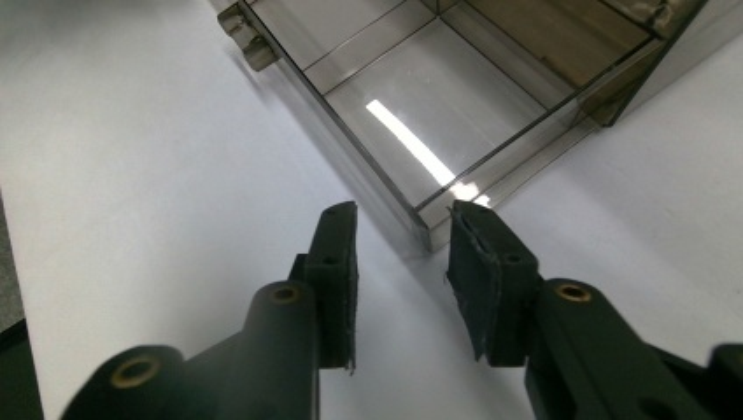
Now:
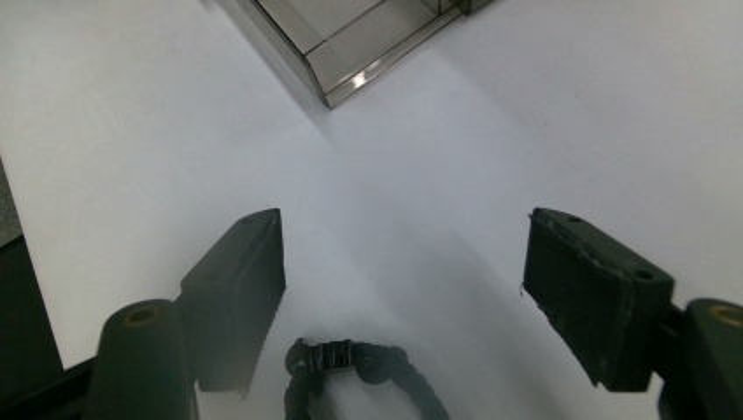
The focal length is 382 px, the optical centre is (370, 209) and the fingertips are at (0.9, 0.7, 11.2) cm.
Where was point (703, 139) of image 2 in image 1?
out of view
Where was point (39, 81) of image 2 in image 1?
[69, 190]
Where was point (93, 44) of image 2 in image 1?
[132, 145]
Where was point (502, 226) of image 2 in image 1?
out of view
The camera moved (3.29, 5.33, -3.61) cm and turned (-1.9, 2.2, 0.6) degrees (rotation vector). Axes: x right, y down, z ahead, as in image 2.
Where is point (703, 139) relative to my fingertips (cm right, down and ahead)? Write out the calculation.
Same point in image 1: out of view, so can't triangulate
Estimated depth ≈ 14.1 cm
Right of the camera = (x - centre x) · depth / focal length = (703 - 370) · 14.1 / 382 = 12.3 cm
Down from the camera = (y - centre y) · depth / focal length = (139 - 209) · 14.1 / 382 = -2.6 cm
Offset = (right, down, depth) - fingertips = (12.3, -2.6, 14.1) - (0.9, 0.7, 11.2) = (11.4, -3.3, 2.9) cm
Would the fingertips close on that exact spot? no
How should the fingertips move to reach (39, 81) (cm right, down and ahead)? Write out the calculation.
Same point in image 1: (69, 190)
Lens distortion: small
Corrected for the turn = (69, 190) rotated by (1.9, -2.2, -0.6) degrees = (44, 180)
Parallax in y = 180 - 81 = 99 px
Pixels from centre = 180 - 209 = -29 px
Depth = (focal length · move down - pixels from centre · move ahead) / parallax = (382 · 5.33 - (-29) · (-3.61)) / 99 = (2036.06 - 104.69) / 99 = 1931.37 / 99 = 19.5 cm
Right of the camera ≈ -17.1 cm
Down from the camera ≈ -6.7 cm
Offset = (right, down, depth) - fingertips = (-17.1, -6.7, 19.5) - (0.9, 0.7, 11.2) = (-18.0, -7.4, 8.3) cm
Would the fingertips close on that exact spot? no
